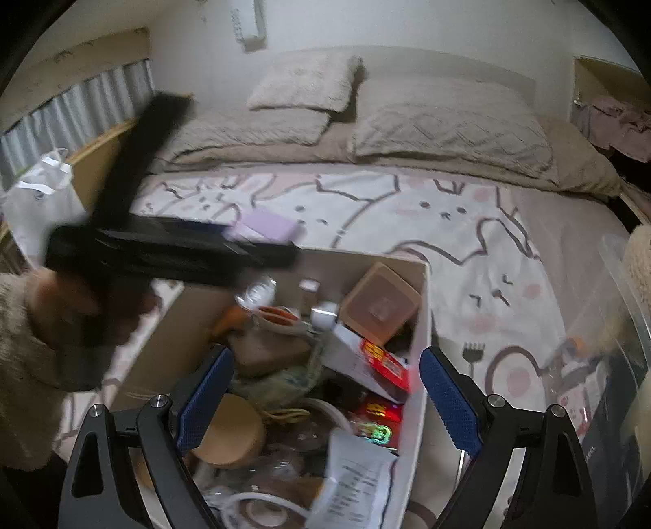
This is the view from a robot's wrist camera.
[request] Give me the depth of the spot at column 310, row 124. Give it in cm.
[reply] 72.2 centimetres.
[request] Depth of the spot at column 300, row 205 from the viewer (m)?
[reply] 0.546 metres.
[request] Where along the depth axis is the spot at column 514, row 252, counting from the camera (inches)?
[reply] 14.8 inches.
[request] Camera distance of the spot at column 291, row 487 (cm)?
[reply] 13.6 centimetres.
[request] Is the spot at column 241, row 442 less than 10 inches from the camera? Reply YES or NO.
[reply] YES.
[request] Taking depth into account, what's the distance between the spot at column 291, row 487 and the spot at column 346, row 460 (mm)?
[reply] 47 millimetres.
